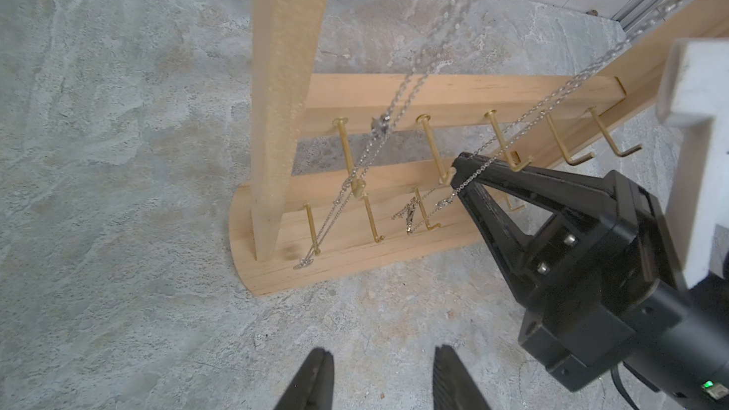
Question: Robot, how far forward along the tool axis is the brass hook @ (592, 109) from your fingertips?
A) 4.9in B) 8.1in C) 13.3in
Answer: A)

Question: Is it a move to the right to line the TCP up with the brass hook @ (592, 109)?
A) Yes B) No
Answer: A)

